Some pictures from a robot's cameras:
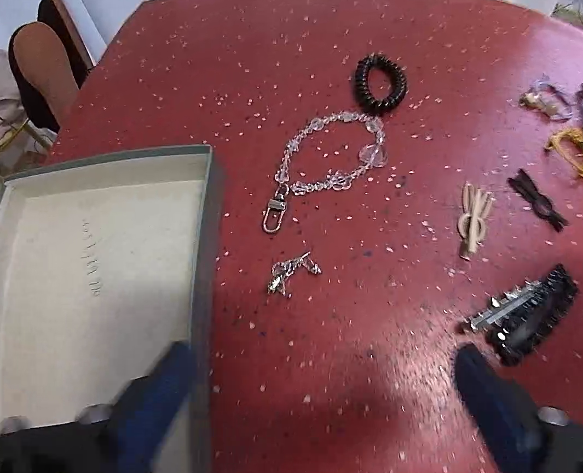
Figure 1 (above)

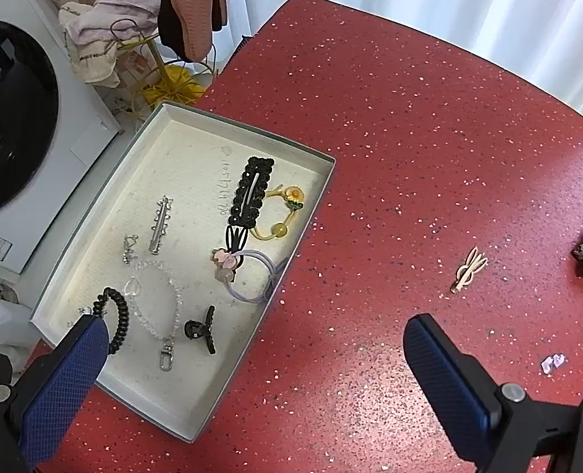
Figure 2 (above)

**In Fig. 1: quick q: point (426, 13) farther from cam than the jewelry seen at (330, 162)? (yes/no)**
yes

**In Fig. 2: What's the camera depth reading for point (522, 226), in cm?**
The camera is 33.6 cm from point (522, 226).

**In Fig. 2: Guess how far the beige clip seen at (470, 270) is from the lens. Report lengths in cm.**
That's 32.1 cm.

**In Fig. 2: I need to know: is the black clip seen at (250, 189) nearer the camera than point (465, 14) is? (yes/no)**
yes

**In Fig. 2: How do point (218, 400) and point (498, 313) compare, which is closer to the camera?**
Should be point (218, 400).

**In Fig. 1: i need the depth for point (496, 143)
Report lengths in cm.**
That's 21.5 cm.

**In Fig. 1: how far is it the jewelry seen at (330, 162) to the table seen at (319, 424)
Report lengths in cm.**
16.2 cm

